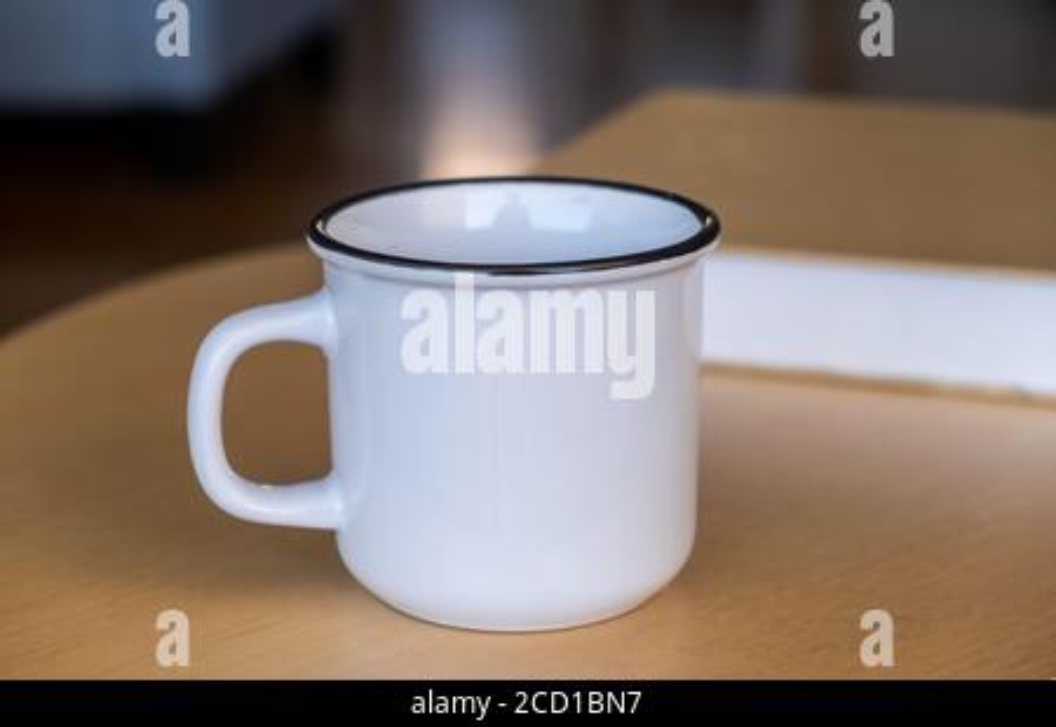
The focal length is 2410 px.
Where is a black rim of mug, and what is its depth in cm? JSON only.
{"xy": [557, 266], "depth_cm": 50.0}
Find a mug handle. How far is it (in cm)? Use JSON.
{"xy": [210, 413], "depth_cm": 53.4}
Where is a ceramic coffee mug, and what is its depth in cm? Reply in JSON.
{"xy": [493, 395], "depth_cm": 51.6}
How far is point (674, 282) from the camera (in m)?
0.52
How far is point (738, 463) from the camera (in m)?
0.65
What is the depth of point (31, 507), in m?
0.61
